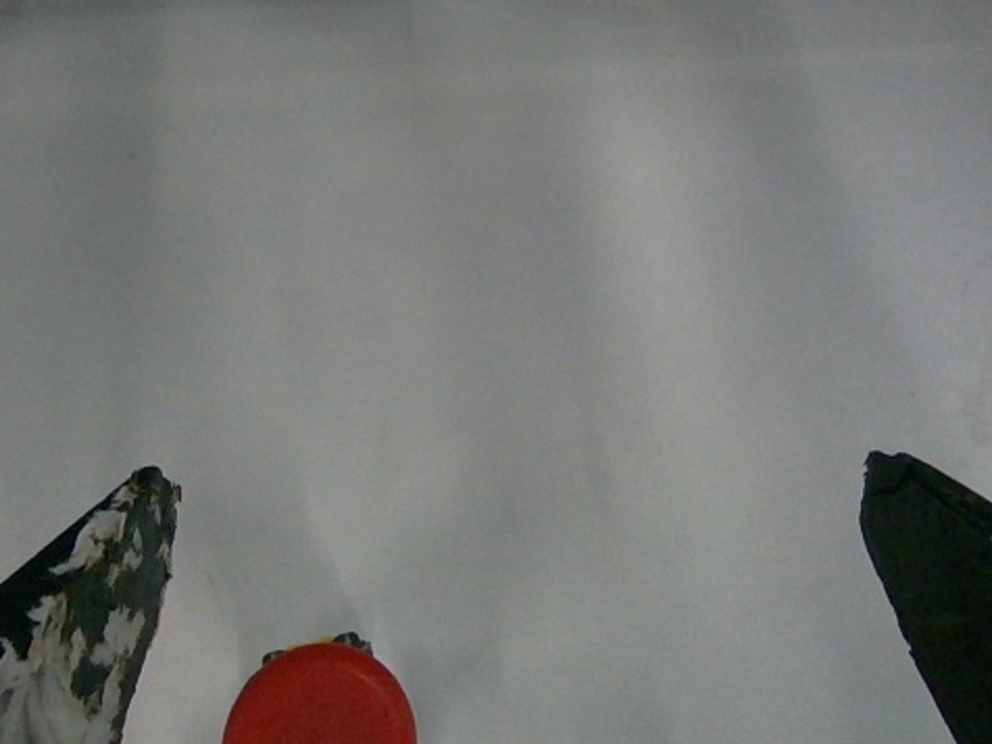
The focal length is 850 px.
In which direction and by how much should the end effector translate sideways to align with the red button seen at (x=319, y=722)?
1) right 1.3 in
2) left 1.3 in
2)
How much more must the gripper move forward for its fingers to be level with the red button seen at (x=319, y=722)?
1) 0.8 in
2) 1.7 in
1)
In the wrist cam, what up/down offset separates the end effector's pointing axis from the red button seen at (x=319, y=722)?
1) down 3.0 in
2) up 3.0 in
1)
